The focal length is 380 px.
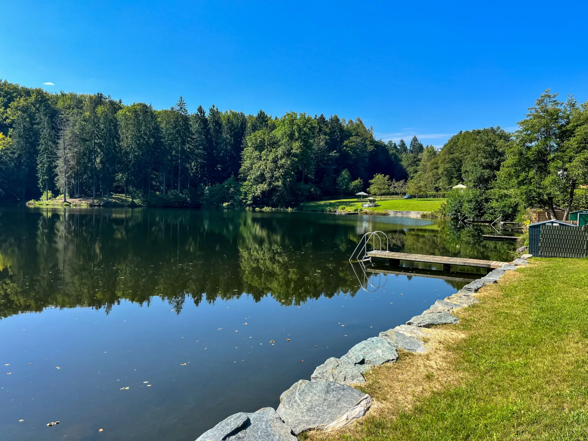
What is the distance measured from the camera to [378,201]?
7056cm

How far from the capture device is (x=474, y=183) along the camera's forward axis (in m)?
46.8

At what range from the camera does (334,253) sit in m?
22.4

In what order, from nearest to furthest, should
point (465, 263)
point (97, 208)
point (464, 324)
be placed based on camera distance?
point (464, 324) → point (465, 263) → point (97, 208)

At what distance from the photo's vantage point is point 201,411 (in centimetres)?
603

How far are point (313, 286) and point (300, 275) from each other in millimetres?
1891

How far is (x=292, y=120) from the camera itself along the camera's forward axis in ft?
250

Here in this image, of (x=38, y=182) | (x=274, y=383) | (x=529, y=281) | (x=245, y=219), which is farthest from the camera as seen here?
(x=38, y=182)

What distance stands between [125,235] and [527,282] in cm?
2636

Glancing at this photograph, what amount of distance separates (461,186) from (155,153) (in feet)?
180

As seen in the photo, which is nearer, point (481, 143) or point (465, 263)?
point (465, 263)

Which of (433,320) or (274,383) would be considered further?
(433,320)

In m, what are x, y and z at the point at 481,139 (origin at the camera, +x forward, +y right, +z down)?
(50.16, 24.99, -10.78)

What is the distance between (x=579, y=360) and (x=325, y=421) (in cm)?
415

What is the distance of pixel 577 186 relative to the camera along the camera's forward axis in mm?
25016

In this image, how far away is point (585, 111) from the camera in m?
25.2

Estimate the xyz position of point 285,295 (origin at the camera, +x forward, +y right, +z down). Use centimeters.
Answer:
(1318, -30, 263)

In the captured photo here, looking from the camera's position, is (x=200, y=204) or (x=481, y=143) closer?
(x=481, y=143)

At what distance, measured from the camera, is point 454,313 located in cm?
909

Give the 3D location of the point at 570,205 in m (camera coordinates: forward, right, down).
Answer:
(25.36, 18.60, -1.01)

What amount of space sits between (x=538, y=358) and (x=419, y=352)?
1.82 metres

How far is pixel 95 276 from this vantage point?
50.2 feet

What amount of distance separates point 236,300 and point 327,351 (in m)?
4.94
